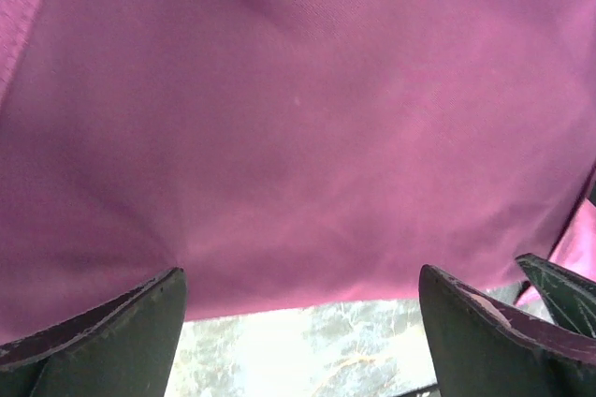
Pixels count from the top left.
<question>Approach-axis distance from fingertips to the cloth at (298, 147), please.
(A) 43 mm
(B) 15 mm
(C) 25 mm</question>
<answer>A</answer>
